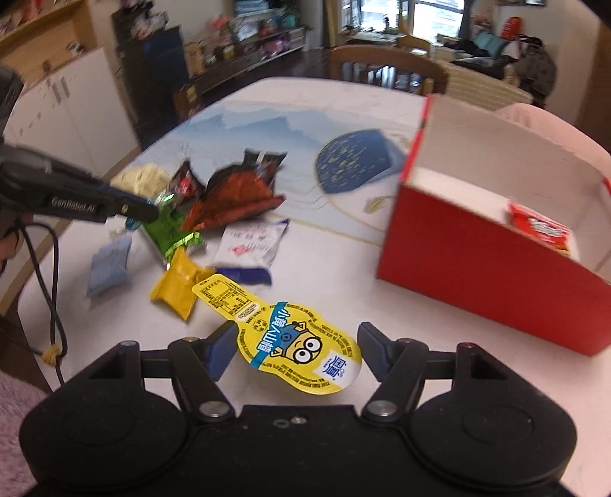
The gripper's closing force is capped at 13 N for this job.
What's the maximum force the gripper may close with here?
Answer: The gripper may close with at most 13 N.
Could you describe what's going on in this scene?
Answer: A black gripper is at a pale table indoors, with a yellow cartoon-character package between its jaws. Several colorful wrapped packets lie on the table near a red box with a white interior, and another black device reaches in from the left. Behind the table are a wooden chair, cabinets and a window.
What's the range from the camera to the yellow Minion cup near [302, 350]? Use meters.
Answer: 0.139
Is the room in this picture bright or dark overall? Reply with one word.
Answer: Bright
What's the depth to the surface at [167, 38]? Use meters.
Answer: 1.563
